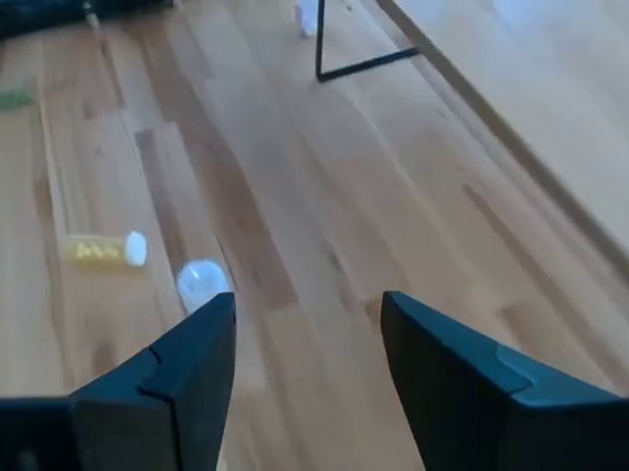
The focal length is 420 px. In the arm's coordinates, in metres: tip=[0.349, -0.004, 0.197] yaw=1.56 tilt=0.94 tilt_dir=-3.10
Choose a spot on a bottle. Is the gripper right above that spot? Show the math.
Bottle: pixel (88, 249)
Where the gripper would land: (314, 431)
Error right in the image ~ -0.186 m
Error up in the image ~ 0.141 m
Image right, in the arm's axes = (cos(yaw), sin(yaw)) = (cos(1.56), sin(1.56)) = (0.011, 1.000)
Image up, in the arm's axes = (-sin(yaw), cos(yaw)) = (-1.000, 0.011)
Move = error right * image right + error up * image up = -0.186 * (0.011, 1.000) + 0.141 * (-1.000, 0.011) = (-0.143, -0.184) m
Target = tip + move = (0.349, -0.004) + (-0.143, -0.184) = (0.206, -0.188) m
Distance to move = sqrt((-0.143)**2 + (-0.184)**2) = 0.233 m
Lined up (within 0.02 m)? 0.233 >= 0.02, so no
